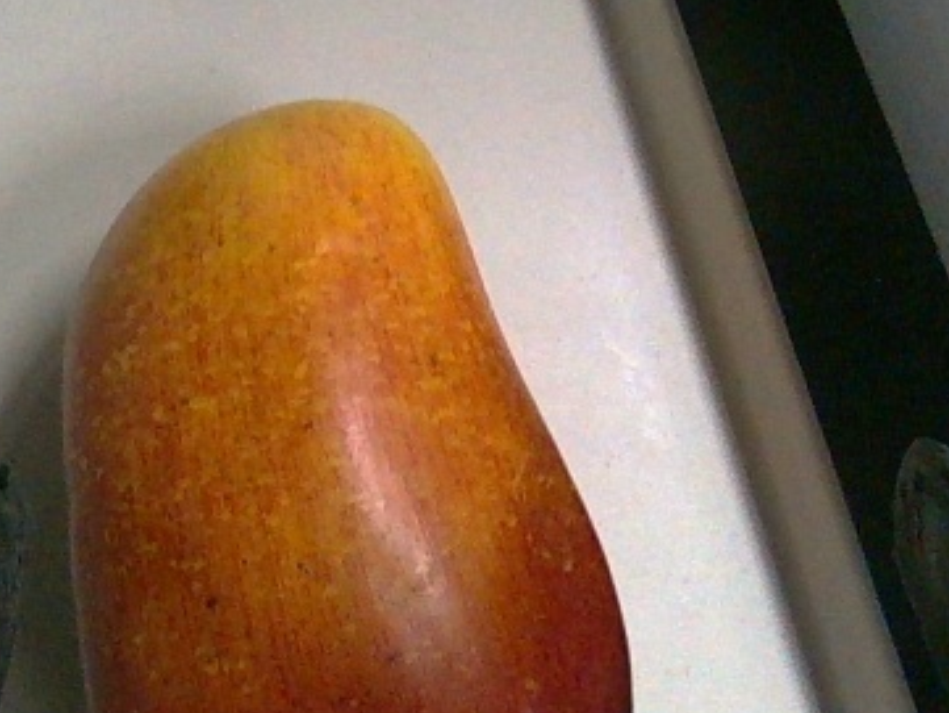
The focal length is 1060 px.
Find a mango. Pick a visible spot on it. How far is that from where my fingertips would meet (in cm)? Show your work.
Where the fingertips would meet: at (456, 511), depth ≈ 10.0 cm
Mango: at (356, 648), depth ≈ 9.6 cm
Forward = object depth - fingertip depth = 9.6 - 10.0 = -0.4 cm
Right of the fingertips ≈ -0.9 cm
Down from the fingertips ≈ 1.1 cm
Distance = √(forward² + right² + down²) = √((-0.4)² + (-0.9)² + 1.1²) = 1.5 cm
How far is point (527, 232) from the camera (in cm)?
17.8
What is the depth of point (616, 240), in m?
0.180
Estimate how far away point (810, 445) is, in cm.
16.8
